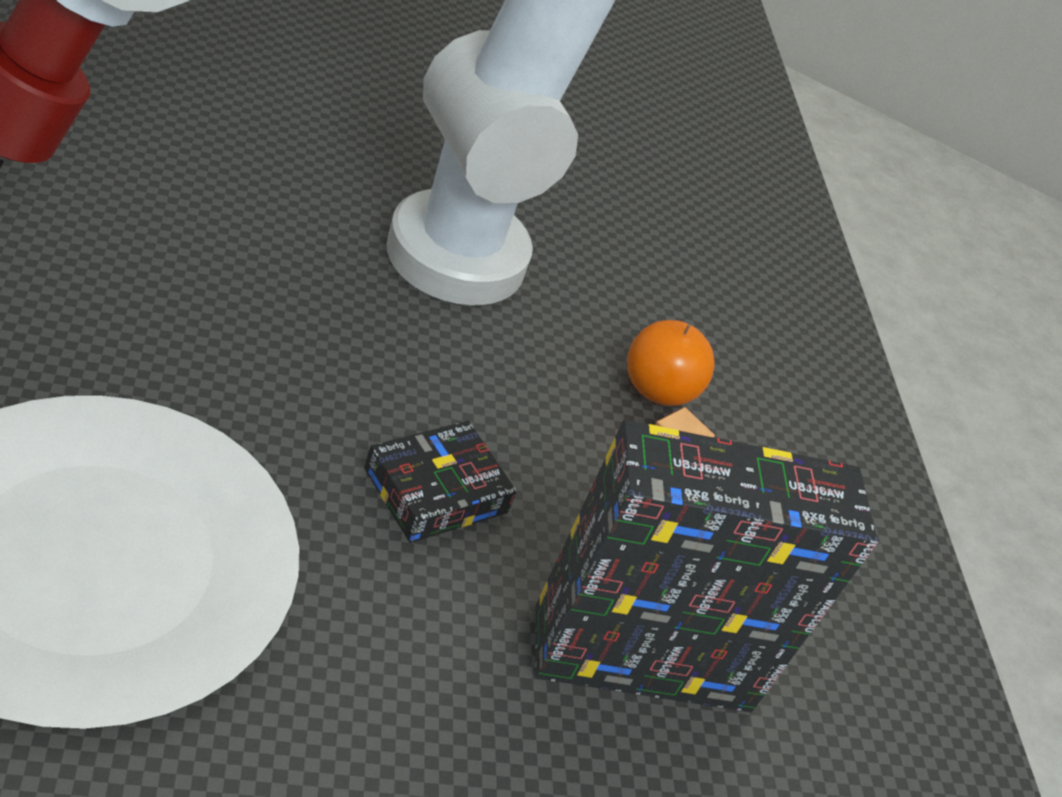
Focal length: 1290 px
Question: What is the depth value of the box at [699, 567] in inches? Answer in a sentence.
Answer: The depth is 30.9 inches.

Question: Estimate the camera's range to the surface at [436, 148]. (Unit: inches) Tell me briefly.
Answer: 50.3 inches or so.

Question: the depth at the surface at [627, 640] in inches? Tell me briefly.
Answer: Somewhere near 33.1 inches.

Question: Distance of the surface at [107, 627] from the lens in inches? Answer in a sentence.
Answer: The camera is 31.7 inches from the surface at [107, 627].

